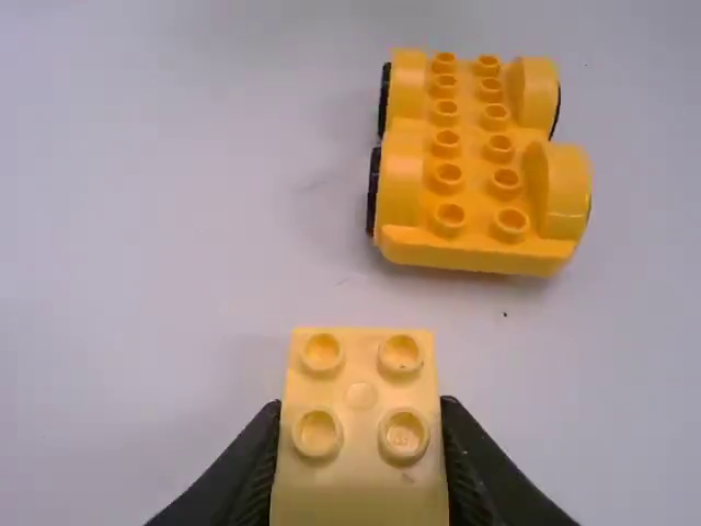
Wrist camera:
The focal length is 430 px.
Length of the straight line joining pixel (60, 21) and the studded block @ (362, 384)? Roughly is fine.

10 inches

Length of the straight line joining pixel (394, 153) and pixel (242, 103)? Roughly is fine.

4 inches

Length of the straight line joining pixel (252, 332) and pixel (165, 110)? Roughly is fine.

4 inches

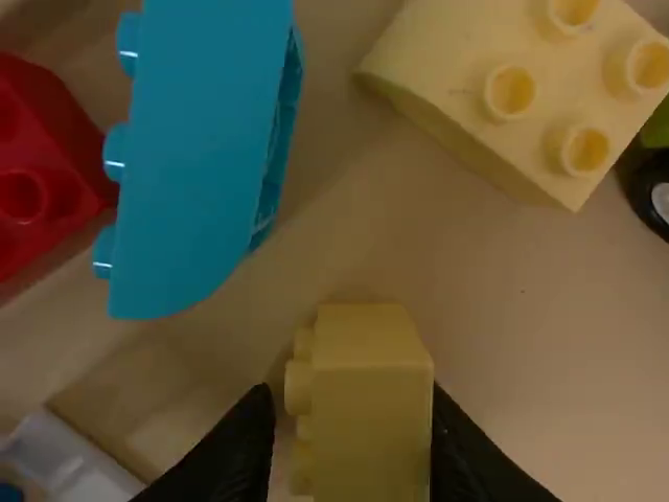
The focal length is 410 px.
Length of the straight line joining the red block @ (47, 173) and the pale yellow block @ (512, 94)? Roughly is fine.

3 inches

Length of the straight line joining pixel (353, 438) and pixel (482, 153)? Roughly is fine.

2 inches

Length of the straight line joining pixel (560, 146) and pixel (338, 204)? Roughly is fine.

2 inches

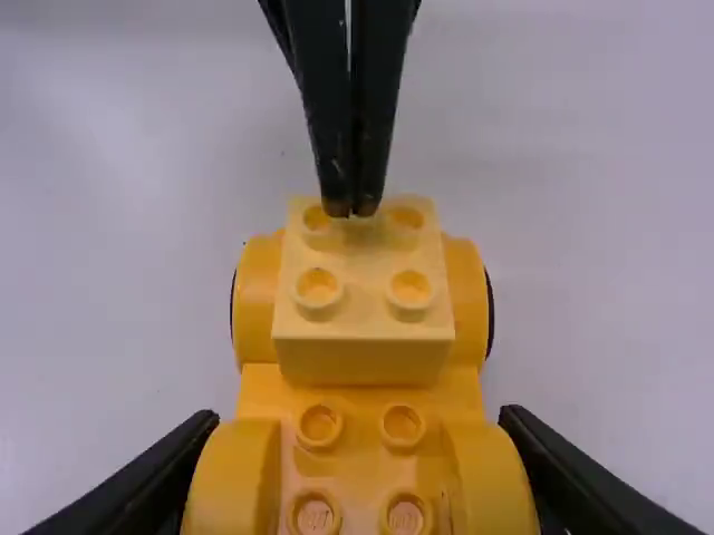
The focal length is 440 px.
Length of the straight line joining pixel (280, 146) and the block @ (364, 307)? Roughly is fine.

5 inches

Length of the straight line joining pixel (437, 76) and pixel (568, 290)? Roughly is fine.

5 inches

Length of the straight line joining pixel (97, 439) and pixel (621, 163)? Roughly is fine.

8 inches

